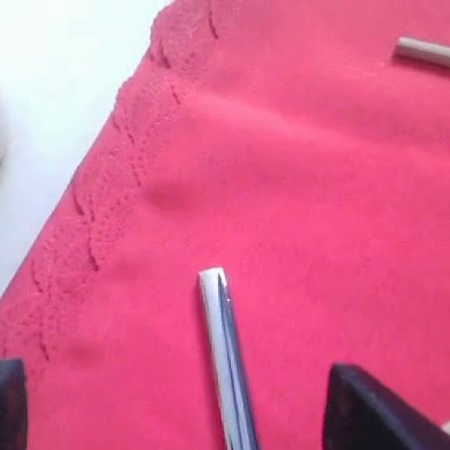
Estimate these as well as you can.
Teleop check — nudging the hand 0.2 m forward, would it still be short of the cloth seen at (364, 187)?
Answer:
No.
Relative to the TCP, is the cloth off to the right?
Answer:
Yes.
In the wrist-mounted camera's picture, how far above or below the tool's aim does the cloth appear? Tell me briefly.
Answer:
Just 0.021 m up.
